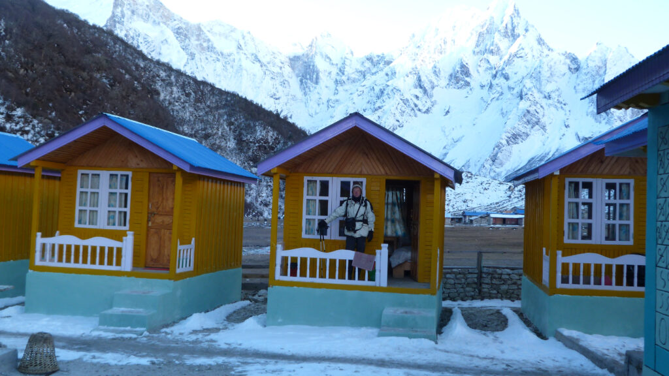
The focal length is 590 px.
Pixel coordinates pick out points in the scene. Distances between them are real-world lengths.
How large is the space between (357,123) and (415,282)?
10.3ft

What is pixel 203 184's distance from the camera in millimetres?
11602

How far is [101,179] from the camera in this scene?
38.2 feet

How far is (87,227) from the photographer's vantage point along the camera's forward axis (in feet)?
38.2

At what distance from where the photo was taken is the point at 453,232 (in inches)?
1791

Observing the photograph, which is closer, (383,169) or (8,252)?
(383,169)

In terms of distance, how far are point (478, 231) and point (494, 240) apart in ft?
31.5

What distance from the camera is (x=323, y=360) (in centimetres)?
800

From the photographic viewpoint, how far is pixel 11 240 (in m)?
13.0

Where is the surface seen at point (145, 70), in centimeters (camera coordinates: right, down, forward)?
(-1466, -909, 4597)

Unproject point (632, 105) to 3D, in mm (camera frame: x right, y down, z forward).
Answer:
(2914, -808, 5797)

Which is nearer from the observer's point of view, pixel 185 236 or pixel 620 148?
pixel 620 148

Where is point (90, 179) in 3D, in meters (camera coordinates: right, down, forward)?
(-4.79, -0.16, 11.66)

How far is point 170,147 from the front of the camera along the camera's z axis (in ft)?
35.4

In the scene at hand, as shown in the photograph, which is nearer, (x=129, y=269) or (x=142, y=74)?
(x=129, y=269)

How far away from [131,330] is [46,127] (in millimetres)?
24419

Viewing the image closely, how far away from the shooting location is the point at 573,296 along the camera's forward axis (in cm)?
973

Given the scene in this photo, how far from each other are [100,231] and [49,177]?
11.3 ft

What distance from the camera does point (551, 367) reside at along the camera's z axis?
7895mm

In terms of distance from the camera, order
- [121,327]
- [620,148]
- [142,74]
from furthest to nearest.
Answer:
1. [142,74]
2. [121,327]
3. [620,148]

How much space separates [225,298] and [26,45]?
30.7m

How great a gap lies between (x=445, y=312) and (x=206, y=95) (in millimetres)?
40242

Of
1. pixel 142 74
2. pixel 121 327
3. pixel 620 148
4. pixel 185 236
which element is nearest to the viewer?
pixel 620 148
